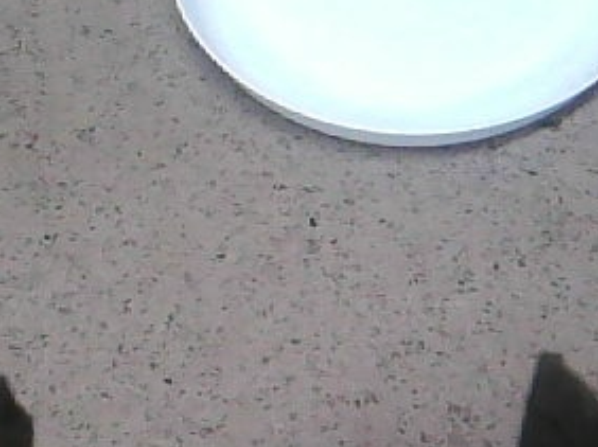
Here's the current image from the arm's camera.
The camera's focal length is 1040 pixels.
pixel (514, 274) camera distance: 33.8 cm
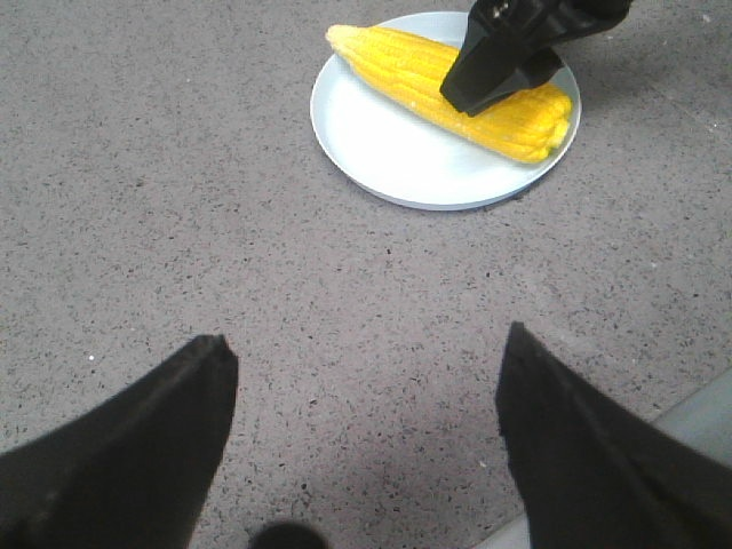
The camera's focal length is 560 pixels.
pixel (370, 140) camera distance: 39.7 cm
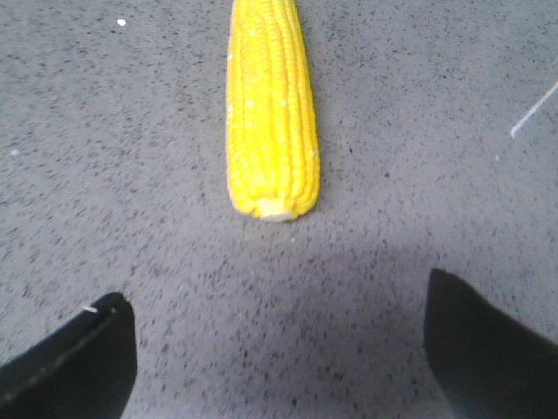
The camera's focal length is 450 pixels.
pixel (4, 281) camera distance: 24.2 cm
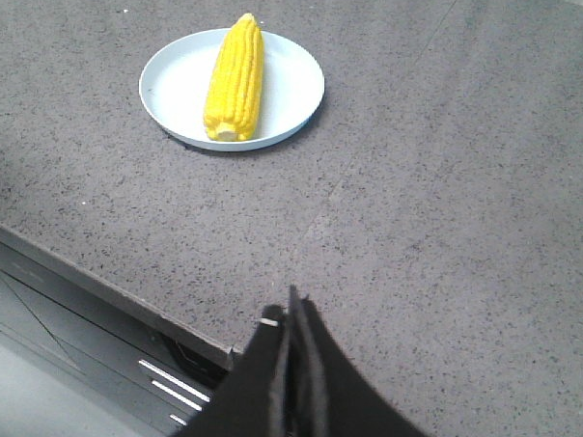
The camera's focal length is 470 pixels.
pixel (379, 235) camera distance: 39.4 cm
